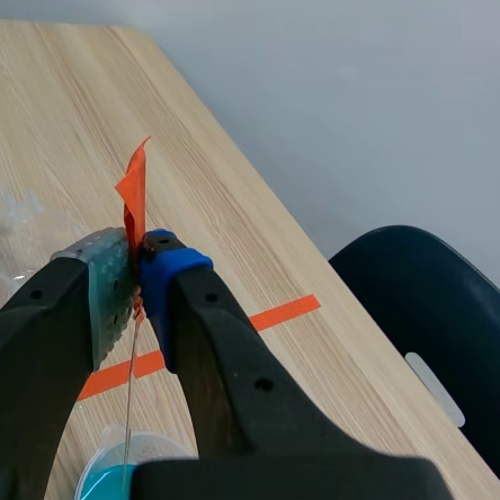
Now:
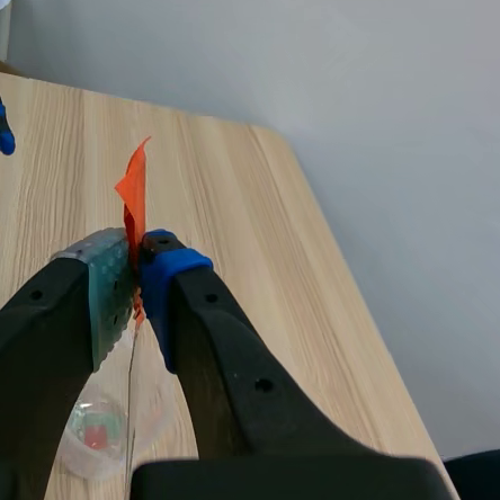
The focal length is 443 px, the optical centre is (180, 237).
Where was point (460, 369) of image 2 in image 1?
[340, 210]
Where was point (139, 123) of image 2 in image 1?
out of view
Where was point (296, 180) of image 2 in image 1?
[164, 68]
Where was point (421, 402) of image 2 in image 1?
[318, 249]
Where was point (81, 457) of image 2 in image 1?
hidden
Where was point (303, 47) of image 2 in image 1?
out of view
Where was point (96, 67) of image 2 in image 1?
out of view
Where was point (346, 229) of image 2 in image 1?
[221, 109]
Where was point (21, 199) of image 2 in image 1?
out of view
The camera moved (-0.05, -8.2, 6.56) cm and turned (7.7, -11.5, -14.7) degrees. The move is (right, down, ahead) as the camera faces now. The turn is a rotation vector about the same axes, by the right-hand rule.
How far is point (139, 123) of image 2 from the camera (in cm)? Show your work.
Match in image 1: out of view, so can't triangulate
Estimated depth: about 72.9 cm
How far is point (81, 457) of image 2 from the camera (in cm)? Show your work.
Match in image 1: hidden, so can't triangulate
Estimated depth: about 37.6 cm
